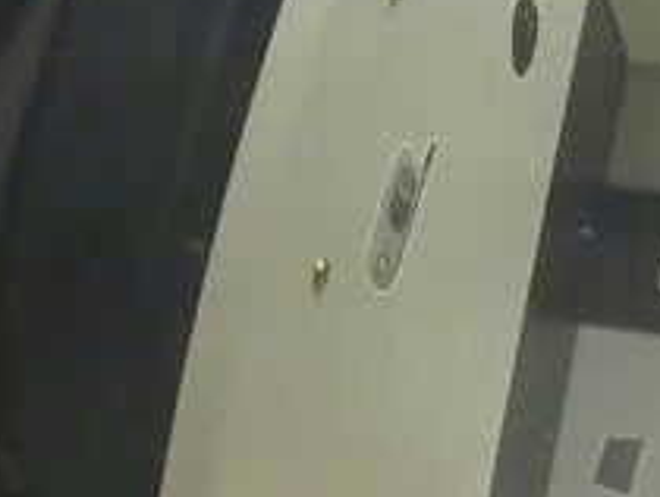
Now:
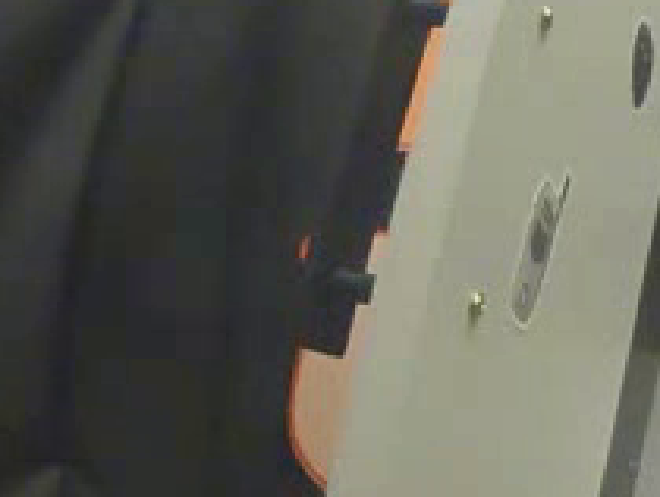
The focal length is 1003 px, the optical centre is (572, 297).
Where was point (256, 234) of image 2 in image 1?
[178, 210]
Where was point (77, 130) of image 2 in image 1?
[7, 112]
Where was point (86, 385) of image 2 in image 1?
[20, 366]
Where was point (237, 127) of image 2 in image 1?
[166, 105]
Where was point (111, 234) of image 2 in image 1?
[43, 215]
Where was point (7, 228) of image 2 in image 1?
out of view
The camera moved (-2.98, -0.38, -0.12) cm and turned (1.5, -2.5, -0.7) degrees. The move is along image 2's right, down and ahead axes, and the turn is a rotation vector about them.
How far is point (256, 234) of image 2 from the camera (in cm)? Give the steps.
Match in image 1: (178, 210)
Lens distortion: too large to triangulate
Depth by eye ~ 104.6 cm
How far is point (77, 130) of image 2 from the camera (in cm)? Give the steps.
Match in image 1: (7, 112)
Lens distortion: too large to triangulate
Depth by eye ~ 94.7 cm
